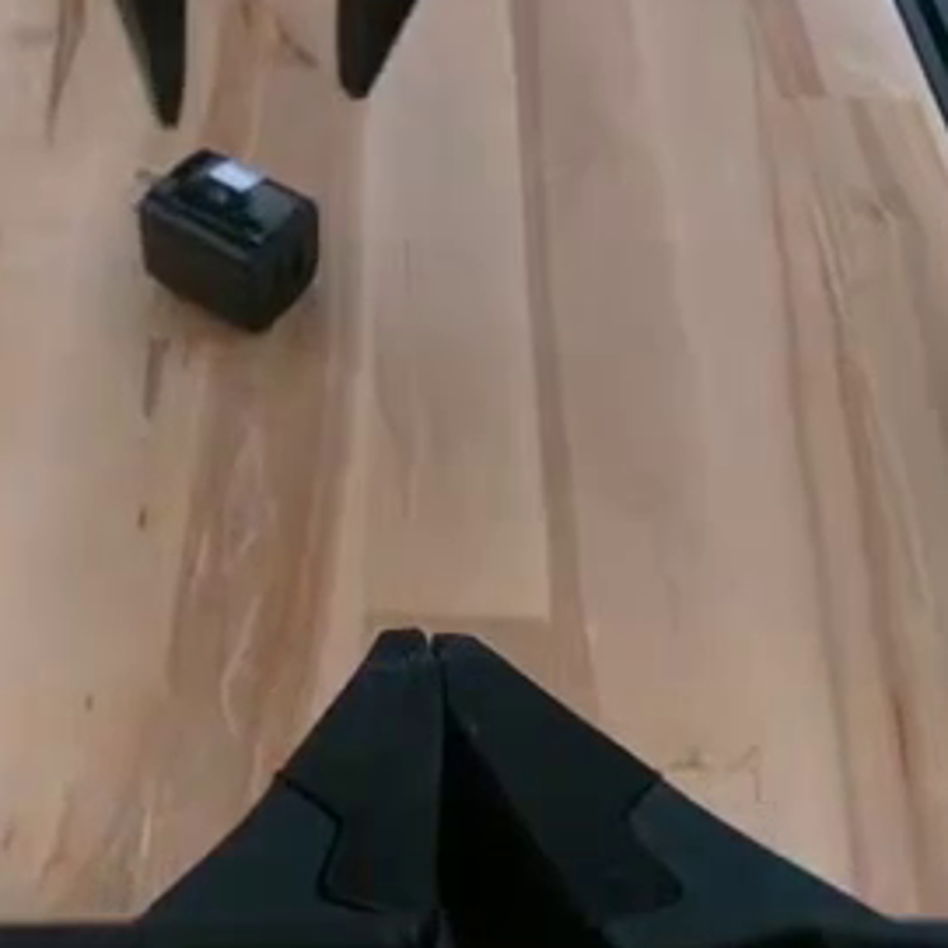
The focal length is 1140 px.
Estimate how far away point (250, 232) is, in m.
0.30
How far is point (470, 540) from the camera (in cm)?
28.1
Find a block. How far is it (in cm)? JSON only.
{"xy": [232, 239], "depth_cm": 30.0}
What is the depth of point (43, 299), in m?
0.33
